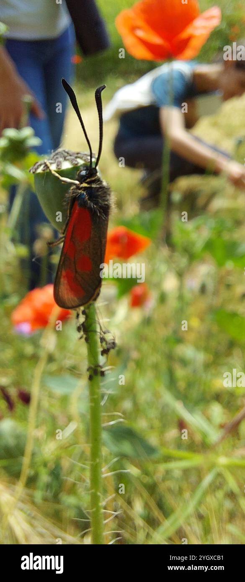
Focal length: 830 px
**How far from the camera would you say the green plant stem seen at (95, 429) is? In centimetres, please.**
11.2 centimetres.

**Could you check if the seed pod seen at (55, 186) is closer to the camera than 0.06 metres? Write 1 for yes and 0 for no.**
0

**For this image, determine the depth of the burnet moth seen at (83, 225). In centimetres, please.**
10.2 centimetres.

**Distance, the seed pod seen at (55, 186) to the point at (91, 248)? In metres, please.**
0.009 metres.

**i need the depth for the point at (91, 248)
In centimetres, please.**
10.3 centimetres.

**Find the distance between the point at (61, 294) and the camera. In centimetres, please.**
10.5 centimetres.

